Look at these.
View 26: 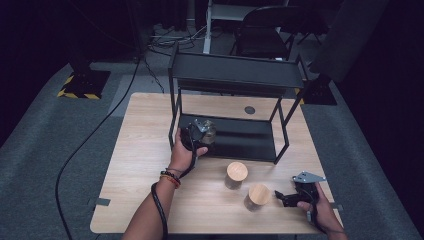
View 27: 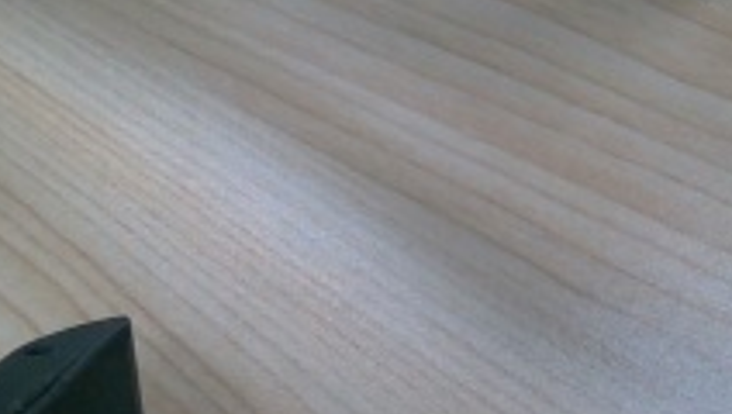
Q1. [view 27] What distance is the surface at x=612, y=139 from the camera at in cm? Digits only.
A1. 12

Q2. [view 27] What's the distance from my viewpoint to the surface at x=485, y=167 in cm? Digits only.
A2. 12

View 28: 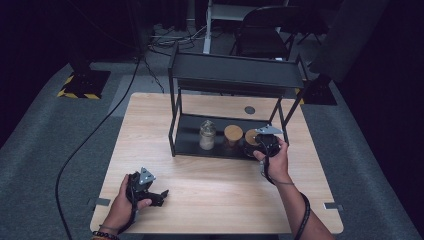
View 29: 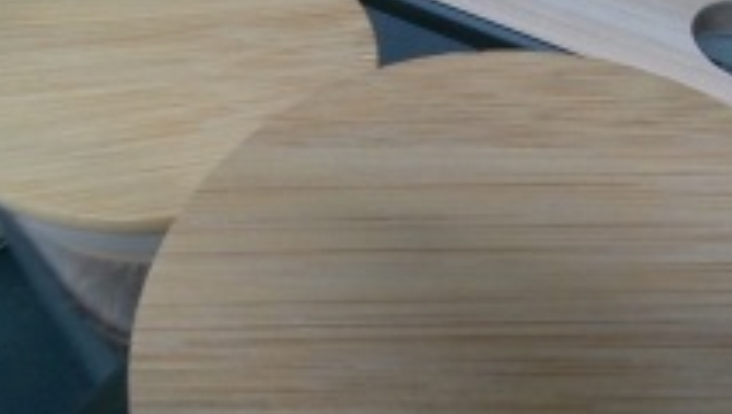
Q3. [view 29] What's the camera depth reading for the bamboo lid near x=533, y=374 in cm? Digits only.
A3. 5

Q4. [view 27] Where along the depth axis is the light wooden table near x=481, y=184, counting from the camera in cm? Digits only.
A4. 12

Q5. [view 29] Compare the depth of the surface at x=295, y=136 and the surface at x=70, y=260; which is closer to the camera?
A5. surface at x=295, y=136

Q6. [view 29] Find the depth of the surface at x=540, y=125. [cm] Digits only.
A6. 7

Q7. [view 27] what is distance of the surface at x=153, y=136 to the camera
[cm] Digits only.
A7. 13

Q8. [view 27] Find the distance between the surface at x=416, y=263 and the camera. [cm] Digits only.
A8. 11

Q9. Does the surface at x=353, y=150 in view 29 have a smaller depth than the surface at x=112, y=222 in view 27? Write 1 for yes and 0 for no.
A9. 1

